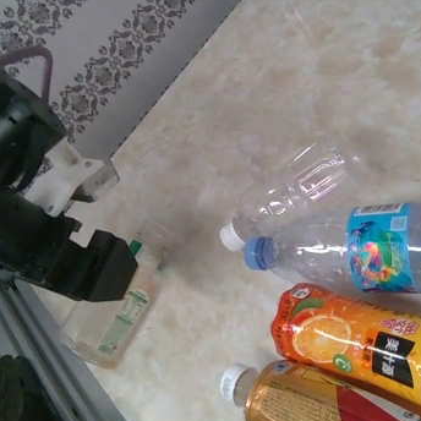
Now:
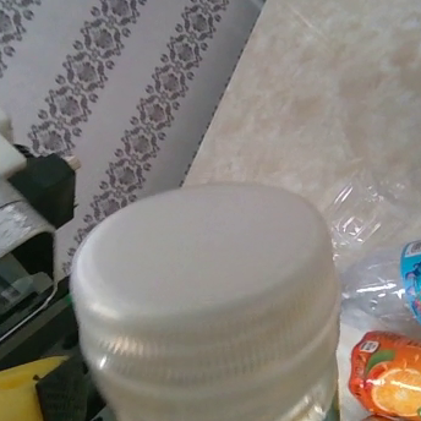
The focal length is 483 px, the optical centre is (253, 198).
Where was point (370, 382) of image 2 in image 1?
[293, 327]
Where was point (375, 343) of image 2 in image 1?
[306, 291]
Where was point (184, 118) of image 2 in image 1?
[153, 63]
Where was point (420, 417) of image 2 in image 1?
[334, 365]
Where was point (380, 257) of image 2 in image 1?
[328, 215]
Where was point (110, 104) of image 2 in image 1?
[82, 26]
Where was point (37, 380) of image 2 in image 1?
on the gripper
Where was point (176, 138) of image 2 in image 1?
[141, 81]
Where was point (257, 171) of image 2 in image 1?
[217, 127]
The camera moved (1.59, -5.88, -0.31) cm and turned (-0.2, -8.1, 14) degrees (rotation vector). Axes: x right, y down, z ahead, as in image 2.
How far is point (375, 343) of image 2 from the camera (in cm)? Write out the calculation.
Match in image 1: (306, 291)
Lens distortion: small
Without the rotation = (306, 291) rotated by (0.2, 8.1, -14) degrees = (398, 267)
Parallax in y = 267 - 343 = -76 px
Pixels from centre = 267 - 198 = 69 px
Depth = (focal length * move down - pixels from centre * move ahead) / parallax = (483 * (-5.88) - 69 * (-0.31)) / (-76) = (-2840.04 - (-21.39)) / (-76) = -2818.65 / (-76) = 37.1 cm
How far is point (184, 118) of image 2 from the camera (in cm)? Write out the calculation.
Match in image 1: (153, 63)
Lens distortion: small
Without the rotation = (153, 63) rotated by (0.2, 8.1, -14) degrees = (193, 84)
Parallax in y = 84 - 118 = -34 px
Pixels from centre = 84 - 198 = -114 px
Depth = (focal length * move down - pixels from centre * move ahead) / parallax = (483 * (-5.88) - (-114) * (-0.31)) / (-34) = (-2840.04 - 35.34) / (-34) = -2875.38 / (-34) = 84.6 cm
